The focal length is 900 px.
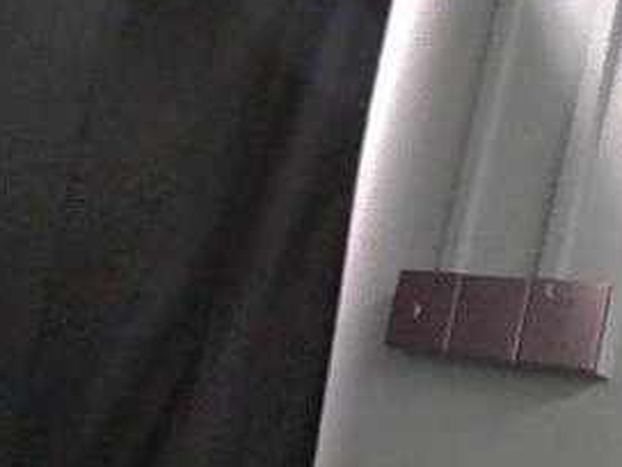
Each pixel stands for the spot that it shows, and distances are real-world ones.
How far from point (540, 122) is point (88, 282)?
1.622ft

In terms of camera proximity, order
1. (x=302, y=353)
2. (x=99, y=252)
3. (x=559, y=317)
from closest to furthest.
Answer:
(x=559, y=317), (x=99, y=252), (x=302, y=353)

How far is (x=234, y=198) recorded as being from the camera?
100.1 cm

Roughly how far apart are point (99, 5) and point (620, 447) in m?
0.644

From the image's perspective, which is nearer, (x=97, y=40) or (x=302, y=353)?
(x=97, y=40)

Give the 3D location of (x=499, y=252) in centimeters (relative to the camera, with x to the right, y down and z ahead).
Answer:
(20.2, 2.0, 95.6)

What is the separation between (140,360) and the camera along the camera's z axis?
36.85 inches

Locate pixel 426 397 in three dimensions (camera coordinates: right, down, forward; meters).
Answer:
(0.124, 0.177, 0.959)

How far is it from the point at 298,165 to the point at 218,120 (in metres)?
0.103

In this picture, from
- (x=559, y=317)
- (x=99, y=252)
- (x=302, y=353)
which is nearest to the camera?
(x=559, y=317)

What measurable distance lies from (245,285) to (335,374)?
149 mm

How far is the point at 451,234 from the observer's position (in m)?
1.004

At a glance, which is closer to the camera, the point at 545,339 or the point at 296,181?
the point at 545,339

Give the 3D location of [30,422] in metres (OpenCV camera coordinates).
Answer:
(-0.256, 0.177, 0.870)

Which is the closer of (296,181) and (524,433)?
(524,433)

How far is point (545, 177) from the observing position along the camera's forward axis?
0.947 m

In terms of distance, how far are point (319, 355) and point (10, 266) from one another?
31.7 centimetres

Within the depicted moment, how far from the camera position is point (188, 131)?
0.974 metres

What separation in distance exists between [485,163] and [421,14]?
218mm

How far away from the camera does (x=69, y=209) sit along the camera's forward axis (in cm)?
89.9

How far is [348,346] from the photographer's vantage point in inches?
40.45

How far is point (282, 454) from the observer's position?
0.957 metres

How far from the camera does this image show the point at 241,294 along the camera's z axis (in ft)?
3.275
